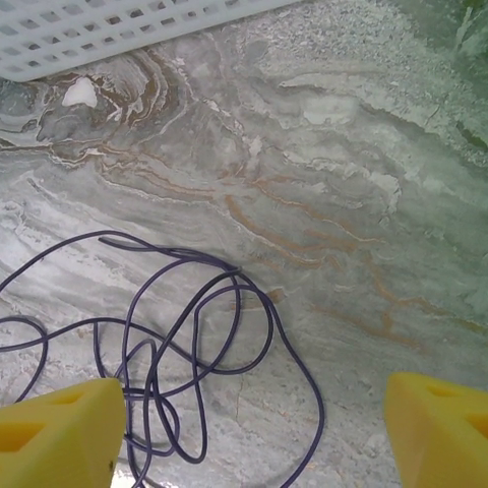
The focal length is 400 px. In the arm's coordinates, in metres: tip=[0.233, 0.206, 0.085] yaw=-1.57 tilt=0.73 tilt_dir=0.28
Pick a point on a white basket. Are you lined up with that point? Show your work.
White basket: at (16, 40)
Going straight down, the gripper lands at: (294, 375)
Offset right in the image ≈ -0.110 m
Offset up in the image ≈ 0.143 m
Image right, in the arm's axes = (cos(yaw), sin(yaw)) = (cos(-1.57), sin(-1.57)) = (0.001, -1.000)
Image up, in the arm's axes = (-sin(yaw), cos(yaw)) = (1.000, 0.001)
Move = offset right × image right + offset up × image up = -0.110 × (0.001, -1.000) + 0.143 × (1.000, 0.001) = (0.143, 0.110) m
Goal = tip + move = (0.233, 0.206) + (0.143, 0.110) = (0.376, 0.316) m
Length of the move = √(0.143² + 0.110²) = 0.180 m
Lined up (within 0.02 m)? 0.180 ≥ 0.02, so no
